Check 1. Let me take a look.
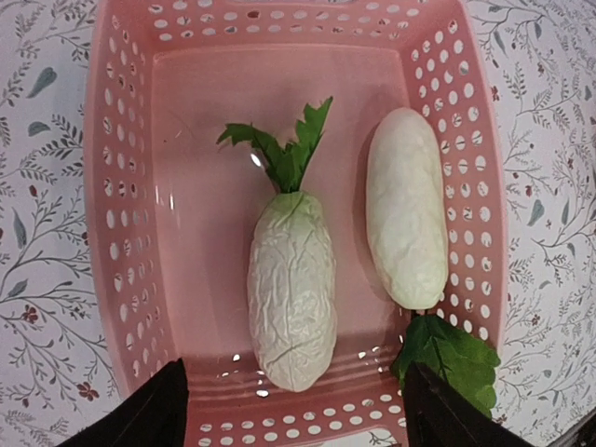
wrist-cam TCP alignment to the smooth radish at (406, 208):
right by 0.062 m; up by 0.019 m
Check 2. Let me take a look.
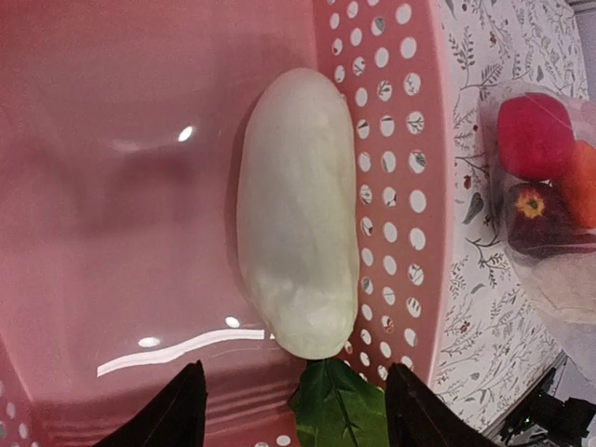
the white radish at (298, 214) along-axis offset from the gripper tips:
0.041 m
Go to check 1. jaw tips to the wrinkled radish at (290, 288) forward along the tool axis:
0.071 m
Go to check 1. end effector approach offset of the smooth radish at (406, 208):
0.096 m
